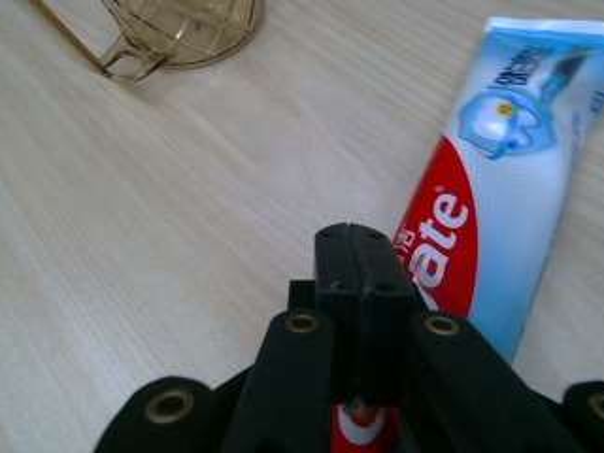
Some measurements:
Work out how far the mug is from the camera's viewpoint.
~17.8 cm
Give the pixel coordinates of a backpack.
can't see any backpack
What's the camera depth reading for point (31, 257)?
~16.1 cm
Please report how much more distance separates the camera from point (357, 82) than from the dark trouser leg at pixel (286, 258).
not found
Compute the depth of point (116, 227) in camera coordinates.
~16.3 cm
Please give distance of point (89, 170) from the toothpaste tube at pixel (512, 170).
~16.4 cm
